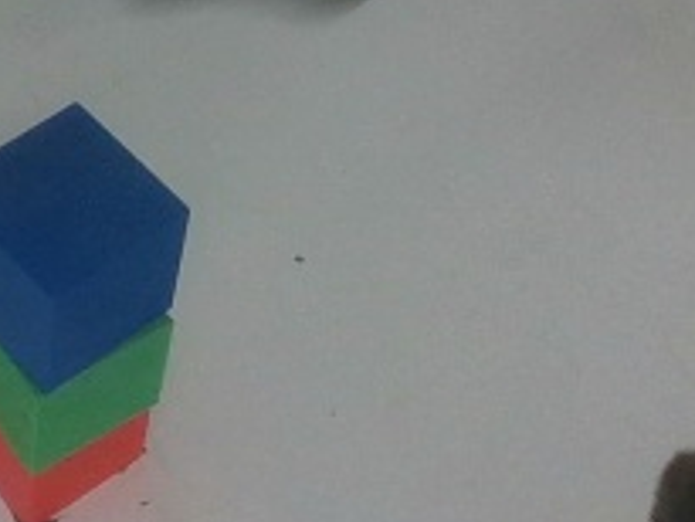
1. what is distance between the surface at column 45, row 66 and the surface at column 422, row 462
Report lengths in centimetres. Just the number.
23.0
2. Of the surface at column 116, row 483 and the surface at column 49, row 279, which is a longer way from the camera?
surface at column 116, row 483
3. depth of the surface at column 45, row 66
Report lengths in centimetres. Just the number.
63.6
